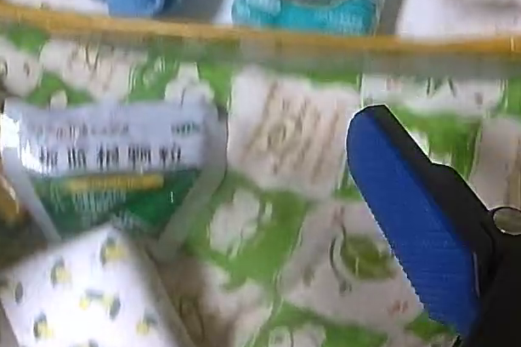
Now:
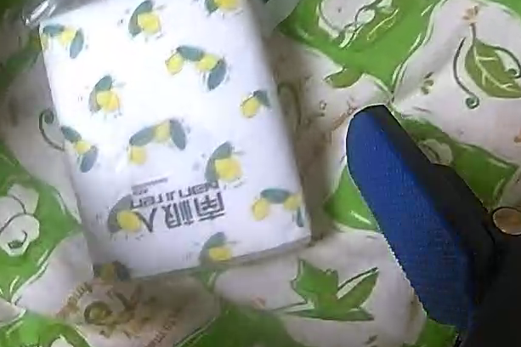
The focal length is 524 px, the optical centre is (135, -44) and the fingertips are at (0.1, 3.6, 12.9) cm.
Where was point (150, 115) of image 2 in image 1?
[75, 338]
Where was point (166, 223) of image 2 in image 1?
out of view
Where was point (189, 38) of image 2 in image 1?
[92, 284]
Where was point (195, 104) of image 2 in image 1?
[104, 329]
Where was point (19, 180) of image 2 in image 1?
out of view
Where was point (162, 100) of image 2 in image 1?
[81, 328]
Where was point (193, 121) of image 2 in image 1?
[104, 340]
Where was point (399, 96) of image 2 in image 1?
[284, 292]
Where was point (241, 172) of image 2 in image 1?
out of view
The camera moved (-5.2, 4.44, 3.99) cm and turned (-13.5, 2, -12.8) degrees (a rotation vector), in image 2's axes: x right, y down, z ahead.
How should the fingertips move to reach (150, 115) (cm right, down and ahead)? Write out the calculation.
In image 1: (75, 338)
Lens distortion: too large to triangulate
Estimated depth ~ 12.1 cm
Right of the camera = (x - centre x) * depth / focal length = (150 - 135) * 12.1 / 524 = 0.3 cm
Down from the camera = (y - centre y) * depth / focal length = (115 - (-44)) * 12.1 / 524 = 3.7 cm
From the fingertips = (right, down, depth) - fingertips = (0.3, 3.7, 12.1) - (0.1, 3.6, 12.9) = (0.2, 0.1, -0.8) cm
Between the fingers? yes
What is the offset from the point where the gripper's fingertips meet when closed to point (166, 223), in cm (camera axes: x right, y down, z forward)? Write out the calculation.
In image 1: out of view, so can't triangulate
Estimated depth ~ 11.0 cm
Right of the camera ~ 0.7 cm
Down from the camera ~ 6.2 cm
From the fingertips = (right, down, depth) - fingertips = (0.7, 6.2, 11.0) - (0.1, 3.6, 12.9) = (0.6, 2.6, -1.9) cm
Between the fingers? no
